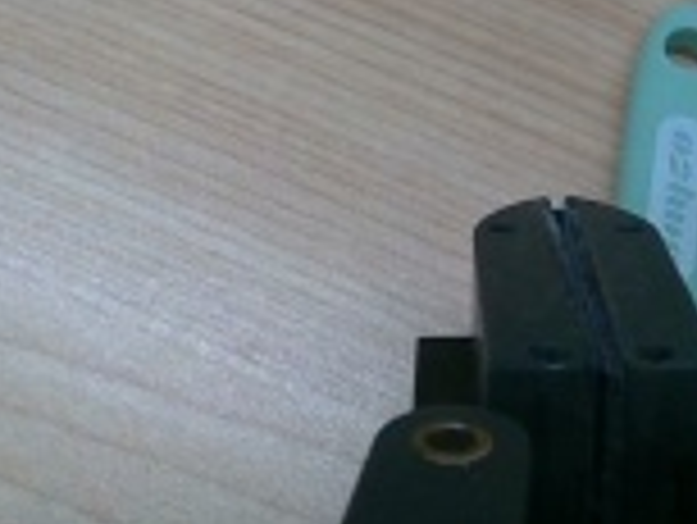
**How far away from the viewer does the slim teal utensil handle located at [681, 138] sit?**
roughly 12.9 cm

**Range to pixel [649, 34]?**
roughly 13.7 cm

**Tell me how far it is between pixel [52, 503] and the slim teal utensil handle located at [681, 138].**
roughly 9.2 cm

**For this image, determine the depth of pixel [339, 157].**
roughly 13.9 cm

**How far does the camera sit from pixel [530, 125]?**
roughly 13.9 cm

